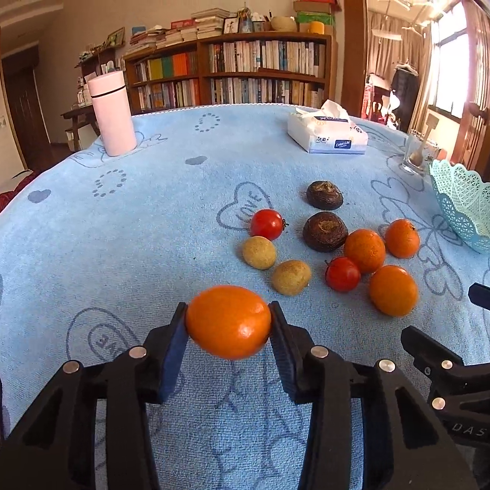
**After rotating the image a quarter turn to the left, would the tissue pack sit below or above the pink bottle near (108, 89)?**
above

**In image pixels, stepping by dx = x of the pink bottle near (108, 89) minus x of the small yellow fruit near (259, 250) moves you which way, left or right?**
left

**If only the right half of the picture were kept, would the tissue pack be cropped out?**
no

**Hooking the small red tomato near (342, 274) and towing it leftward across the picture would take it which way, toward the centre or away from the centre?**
toward the centre

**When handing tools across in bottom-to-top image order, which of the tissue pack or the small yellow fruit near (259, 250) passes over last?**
the tissue pack

